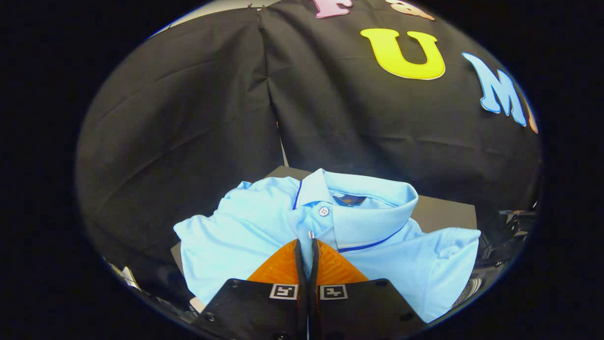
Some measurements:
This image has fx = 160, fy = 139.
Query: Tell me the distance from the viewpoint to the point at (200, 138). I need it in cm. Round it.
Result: Looks like 52 cm.
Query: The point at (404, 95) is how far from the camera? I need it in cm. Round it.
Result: That's 44 cm.
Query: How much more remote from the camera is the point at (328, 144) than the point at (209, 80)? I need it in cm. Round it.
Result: That's about 25 cm.
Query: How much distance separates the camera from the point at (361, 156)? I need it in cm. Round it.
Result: It's about 68 cm away.
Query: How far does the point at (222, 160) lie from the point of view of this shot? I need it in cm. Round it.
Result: Looks like 59 cm.
